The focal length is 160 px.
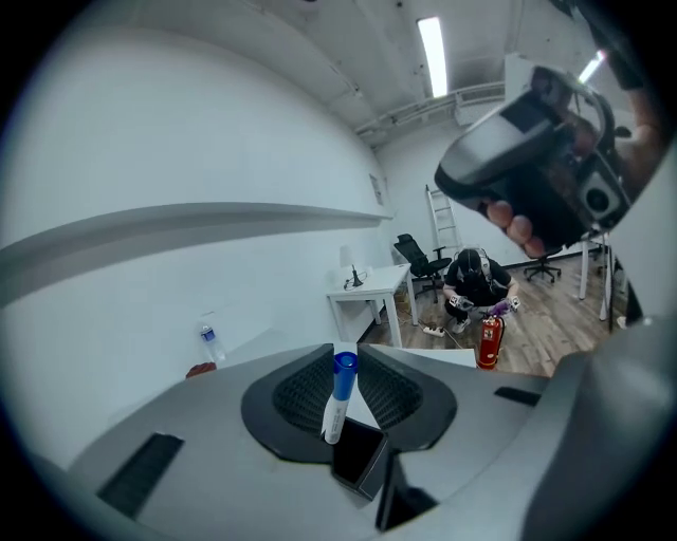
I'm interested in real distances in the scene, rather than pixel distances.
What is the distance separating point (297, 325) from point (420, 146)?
369.1 cm

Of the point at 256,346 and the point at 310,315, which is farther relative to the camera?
the point at 310,315

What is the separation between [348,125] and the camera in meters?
2.080

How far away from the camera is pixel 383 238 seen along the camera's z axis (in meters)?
2.761

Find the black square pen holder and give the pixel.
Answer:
(360,458)

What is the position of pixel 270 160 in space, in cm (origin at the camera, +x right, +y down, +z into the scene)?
(-43.7, -67.8, 83.4)

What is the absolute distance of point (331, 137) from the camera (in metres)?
1.537

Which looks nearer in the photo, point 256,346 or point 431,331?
point 256,346

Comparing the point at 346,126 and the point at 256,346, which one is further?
the point at 346,126

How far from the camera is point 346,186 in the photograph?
161.8 centimetres

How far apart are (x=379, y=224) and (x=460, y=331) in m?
2.032

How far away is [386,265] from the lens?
8.745 ft

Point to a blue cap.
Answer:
(339, 393)

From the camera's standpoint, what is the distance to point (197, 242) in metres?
0.602

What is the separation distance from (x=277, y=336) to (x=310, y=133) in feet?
5.502

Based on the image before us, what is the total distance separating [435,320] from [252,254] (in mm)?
1964

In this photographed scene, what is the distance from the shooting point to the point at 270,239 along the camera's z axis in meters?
0.961

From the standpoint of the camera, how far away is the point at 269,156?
0.829m

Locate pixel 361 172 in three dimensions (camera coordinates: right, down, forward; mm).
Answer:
(296, -1374, 2069)
